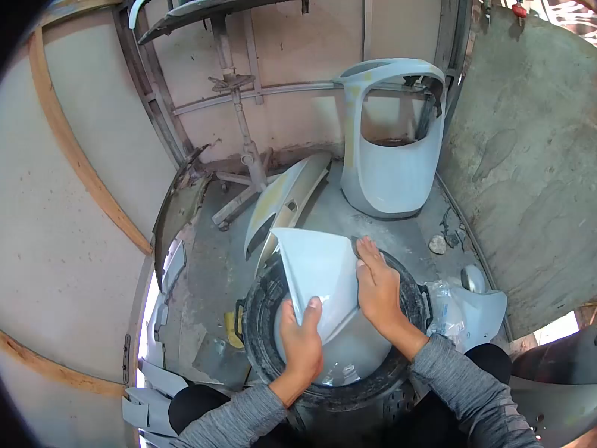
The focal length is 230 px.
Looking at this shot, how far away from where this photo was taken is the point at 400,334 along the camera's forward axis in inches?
11.35

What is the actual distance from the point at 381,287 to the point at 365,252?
0.071m

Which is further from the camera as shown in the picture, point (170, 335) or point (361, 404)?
point (170, 335)

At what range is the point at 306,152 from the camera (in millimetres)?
1223

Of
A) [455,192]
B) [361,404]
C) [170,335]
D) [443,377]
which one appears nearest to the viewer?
[443,377]

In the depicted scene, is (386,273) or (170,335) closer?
(386,273)

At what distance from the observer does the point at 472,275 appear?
0.681m

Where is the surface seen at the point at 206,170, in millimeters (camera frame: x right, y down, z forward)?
(-546, -312, 1257)

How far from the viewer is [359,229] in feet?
2.989

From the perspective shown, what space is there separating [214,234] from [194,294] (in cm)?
29.3

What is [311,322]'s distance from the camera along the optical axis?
0.984 ft

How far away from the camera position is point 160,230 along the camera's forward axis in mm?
901

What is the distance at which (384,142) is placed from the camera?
1187 mm

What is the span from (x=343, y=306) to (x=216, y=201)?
975mm

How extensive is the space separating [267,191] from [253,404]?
0.781 m

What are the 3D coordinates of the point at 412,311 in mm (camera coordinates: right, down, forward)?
(301, 235, 527)

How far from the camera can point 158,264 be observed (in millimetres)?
802

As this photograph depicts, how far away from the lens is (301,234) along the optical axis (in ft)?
1.288

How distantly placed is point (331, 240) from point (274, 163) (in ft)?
2.919

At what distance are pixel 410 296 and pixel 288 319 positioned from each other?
1.271 ft

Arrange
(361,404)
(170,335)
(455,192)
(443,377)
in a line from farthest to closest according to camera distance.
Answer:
(455,192) → (170,335) → (361,404) → (443,377)

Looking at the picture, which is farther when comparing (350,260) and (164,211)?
(164,211)

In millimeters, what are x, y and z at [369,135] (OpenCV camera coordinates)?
(376, -485, 1147)
